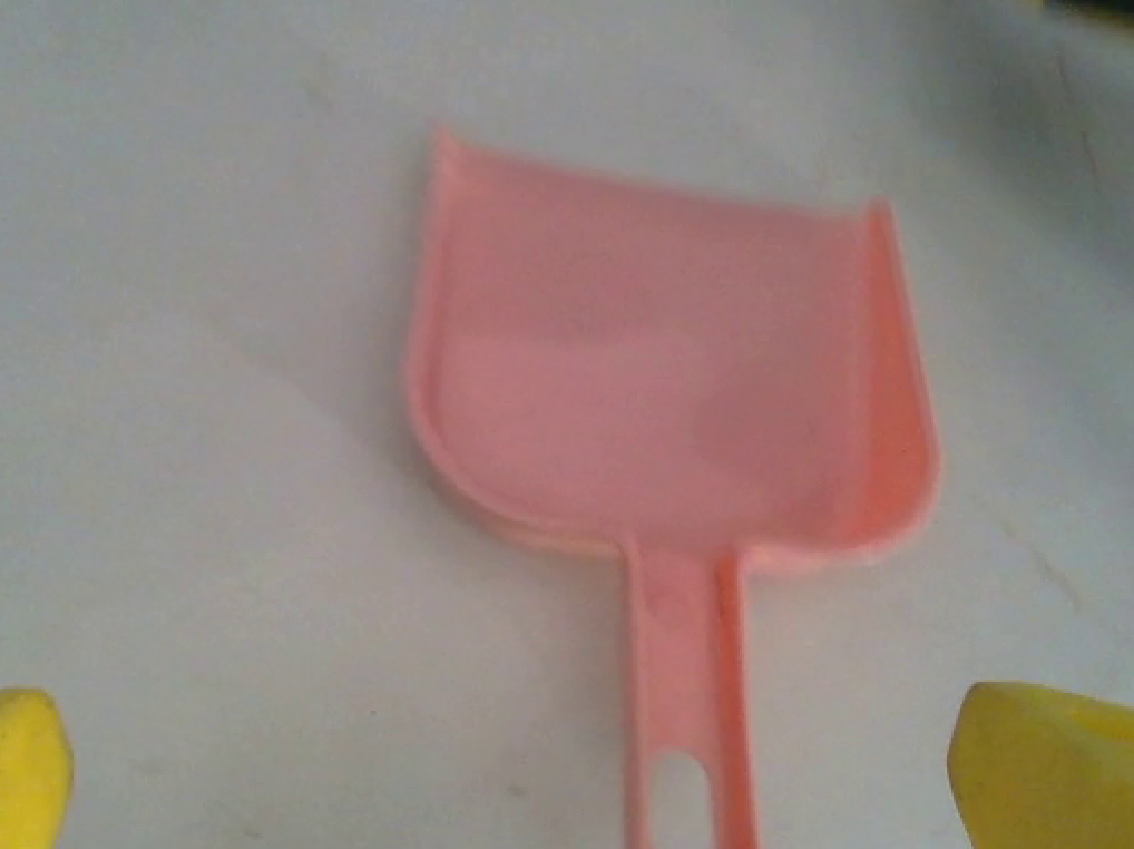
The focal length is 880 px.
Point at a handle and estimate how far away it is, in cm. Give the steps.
Pixel: (682, 598)
Opposite edges: (627, 740), (747, 740)
Apparent size = 747 - 627 = 120 px
Physical size ≈ 2.8 cm
Distance from the camera = focal length × physical size / apparent size = 880 × 2.8 / 120 = 20.5 cm
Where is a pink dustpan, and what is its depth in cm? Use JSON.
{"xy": [662, 379], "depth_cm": 25.2}
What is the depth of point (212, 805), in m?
0.196
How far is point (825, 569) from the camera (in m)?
0.236
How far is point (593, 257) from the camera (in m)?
0.264
